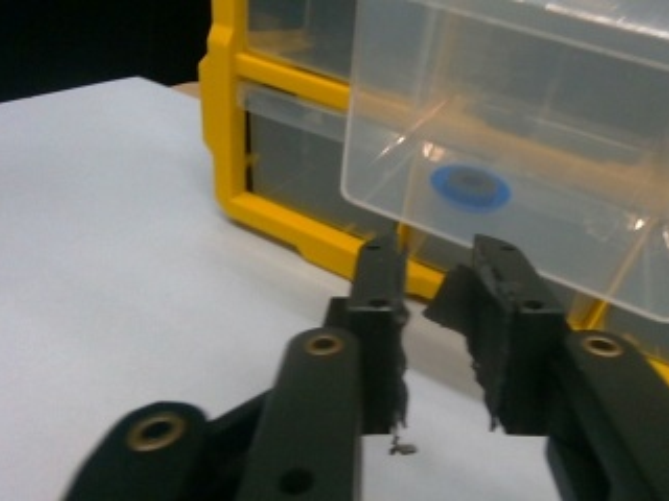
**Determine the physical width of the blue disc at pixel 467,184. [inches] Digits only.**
0.5

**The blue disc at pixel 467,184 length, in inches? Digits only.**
1.0

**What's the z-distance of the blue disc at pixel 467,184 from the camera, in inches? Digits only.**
5.6

